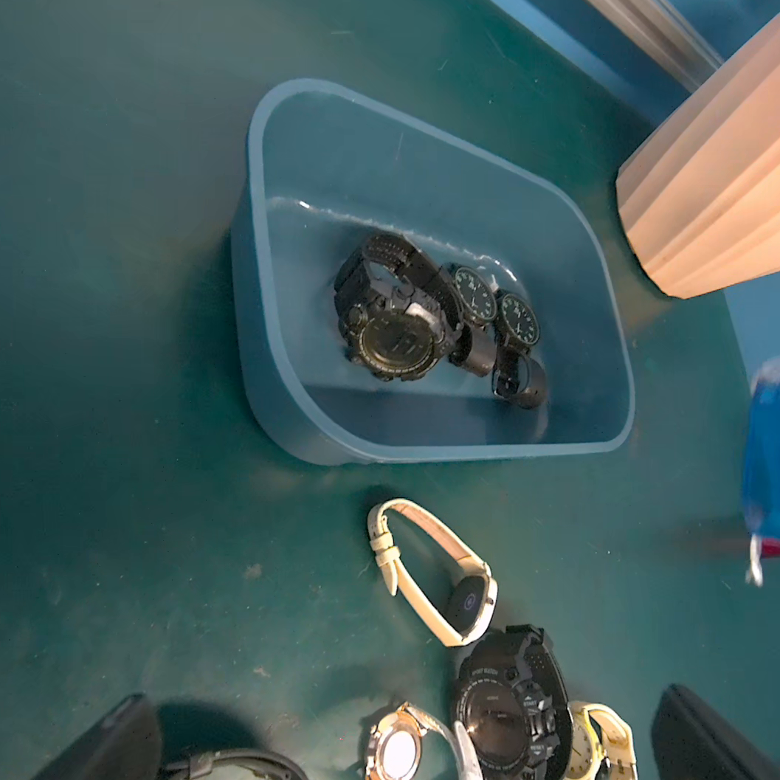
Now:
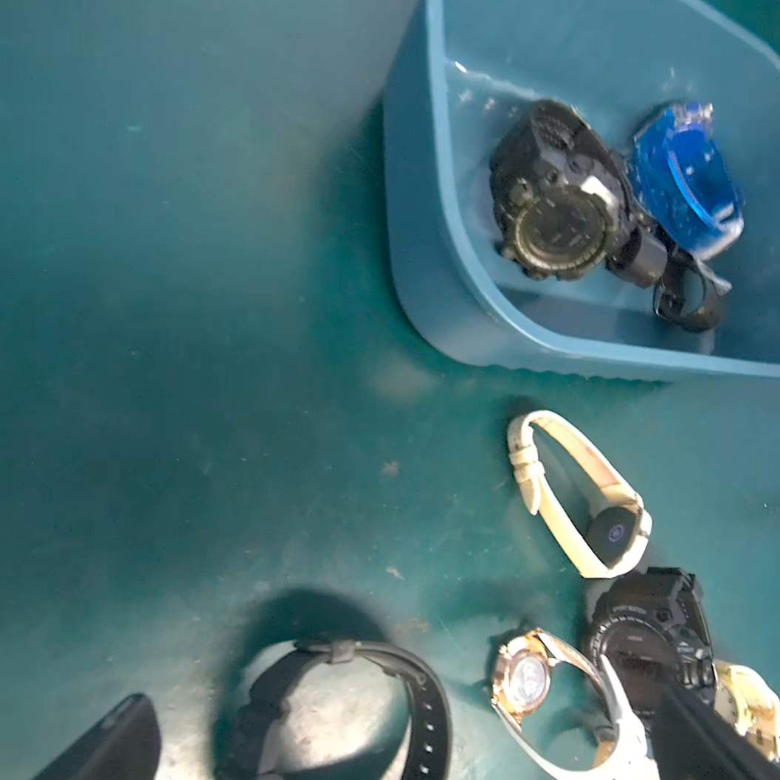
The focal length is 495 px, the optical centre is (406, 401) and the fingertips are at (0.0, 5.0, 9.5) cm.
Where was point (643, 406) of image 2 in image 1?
[492, 478]
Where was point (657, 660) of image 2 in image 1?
[514, 714]
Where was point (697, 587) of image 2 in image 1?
[546, 639]
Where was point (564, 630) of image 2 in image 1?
[432, 699]
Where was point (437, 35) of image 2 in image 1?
[259, 203]
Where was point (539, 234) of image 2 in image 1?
[380, 345]
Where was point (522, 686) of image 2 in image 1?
[394, 761]
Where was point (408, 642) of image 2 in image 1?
[277, 739]
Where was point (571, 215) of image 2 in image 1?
[403, 330]
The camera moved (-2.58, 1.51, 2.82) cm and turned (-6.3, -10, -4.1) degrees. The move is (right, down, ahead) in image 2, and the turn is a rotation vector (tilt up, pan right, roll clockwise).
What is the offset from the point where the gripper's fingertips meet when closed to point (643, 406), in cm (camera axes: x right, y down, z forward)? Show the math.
Match in image 1: (492, 478)
Lens distortion: small
With the camera's turn undone = (492, 478) rotated by (6.3, 10, 4.1) degrees = (579, 434)
Shift in x = 579 − 643 = -64 px
Pixels from centre = 579 − 406 = 173 px
Depth = (focal length × move right − pixels from centre × move ahead) ÷ shift = (495 × (-2.58) − 173 × 2.82) ÷ (-64) = (-1277.1 − 487.86) ÷ (-64) = -1764.96 ÷ (-64) = 27.6 cm
Right of the camera = (x − centre x) × depth ÷ focal length = (643 − 406) × 27.6 ÷ 495 = 13.2 cm
Down from the camera = (y − centre y) × depth ÷ focal length = (406 − 401) × 27.6 ÷ 495 = 0.3 cm
Offset = (right, down, depth) − fingertips = (13.2, 0.3, 27.6) − (0.0, 5.0, 9.5) = (13.2, -4.7, 18.1) cm
Would closing now pinch that exact spot? no
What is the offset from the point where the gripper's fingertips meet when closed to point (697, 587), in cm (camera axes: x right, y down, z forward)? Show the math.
Match in image 1: (546, 639)
Lens distortion: small
With the camera's turn undone = (546, 639) rotated by (6.3, 10, 4.1) degrees = (619, 600)
Shift in x = 619 − 697 = -78 px
Pixels from centre = 619 − 406 = 213 px
Depth = (focal length × move right − pixels from centre × move ahead) ÷ shift = (495 × (-2.58) − 213 × 2.82) ÷ (-78) = (-1277.1 − 600.66) ÷ (-78) = -1877.76 ÷ (-78) = 24.1 cm
Right of the camera ≈ 14.2 cm
Down from the camera ≈ 8.4 cm
Offset = (right, down, depth) − fingertips = (14.2, 8.4, 24.1) − (0.0, 5.0, 9.5) = (14.2, 3.4, 14.6) cm
Would closing now pinch that exact spot? no
